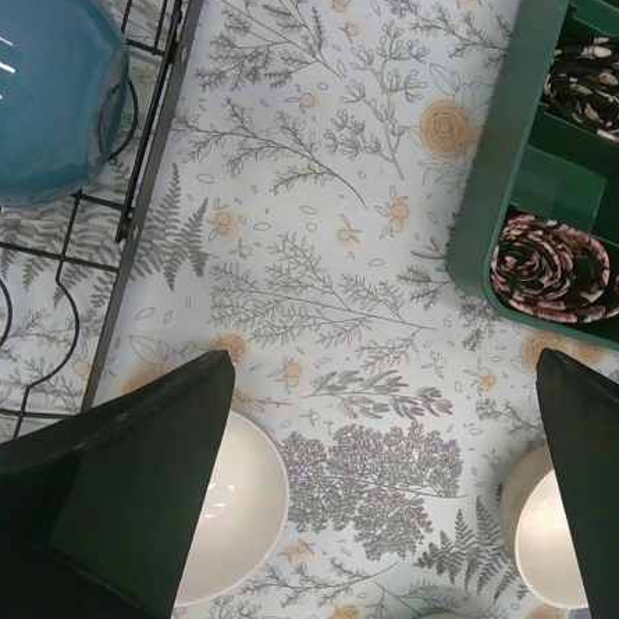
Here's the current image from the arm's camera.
Prompt: Which half of the picture would contain the part of the green plastic compartment tray at column 541, row 166, right or left, after a flip that keeps the top and bottom edges where they are?
A. right
B. left
Response: B. left

Prompt: Which way, right or left, is the correct direction to pan the camera to centre the green plastic compartment tray at column 541, row 166?
A. left
B. right
Response: B. right

